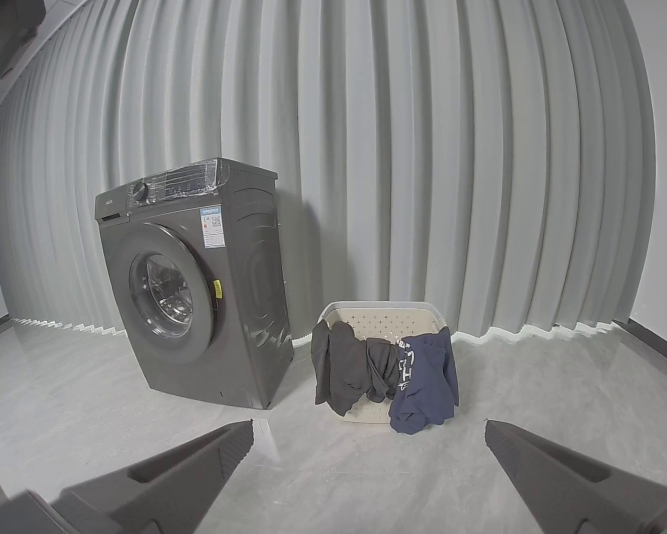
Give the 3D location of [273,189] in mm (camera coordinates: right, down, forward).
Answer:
(-239, -310, 976)

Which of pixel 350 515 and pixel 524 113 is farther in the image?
pixel 524 113

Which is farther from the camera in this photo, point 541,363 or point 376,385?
point 541,363

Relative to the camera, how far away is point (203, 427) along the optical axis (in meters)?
0.734

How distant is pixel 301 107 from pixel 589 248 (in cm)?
167.2

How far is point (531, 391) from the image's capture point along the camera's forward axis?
0.725 metres

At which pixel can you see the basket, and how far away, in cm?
(381, 310), 87.1 cm

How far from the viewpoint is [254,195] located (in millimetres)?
816

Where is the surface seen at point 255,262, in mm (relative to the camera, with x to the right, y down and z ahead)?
(-259, -17, 822)

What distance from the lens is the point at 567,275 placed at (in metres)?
1.038

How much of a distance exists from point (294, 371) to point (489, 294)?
3.356 ft

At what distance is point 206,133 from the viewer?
1.120 metres

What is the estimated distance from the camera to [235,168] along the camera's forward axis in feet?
2.259

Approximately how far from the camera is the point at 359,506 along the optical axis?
44.8cm

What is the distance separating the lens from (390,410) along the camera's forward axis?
627 mm

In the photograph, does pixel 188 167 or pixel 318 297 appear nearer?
pixel 188 167

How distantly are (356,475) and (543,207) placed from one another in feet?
4.485

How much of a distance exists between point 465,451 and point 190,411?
0.996 metres
